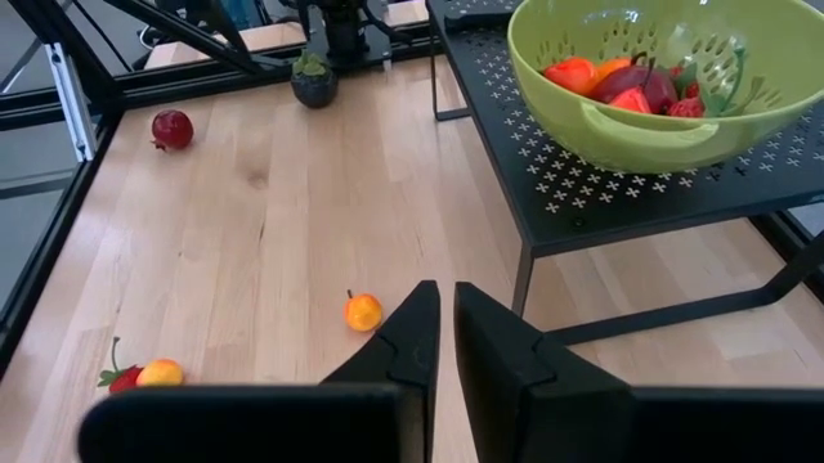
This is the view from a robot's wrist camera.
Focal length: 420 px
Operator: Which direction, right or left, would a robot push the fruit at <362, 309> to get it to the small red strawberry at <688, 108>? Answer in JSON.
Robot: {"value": "right"}
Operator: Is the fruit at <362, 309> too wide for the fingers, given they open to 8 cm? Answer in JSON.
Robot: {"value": false}
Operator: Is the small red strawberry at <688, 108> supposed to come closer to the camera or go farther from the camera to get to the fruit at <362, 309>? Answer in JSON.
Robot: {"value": "farther"}
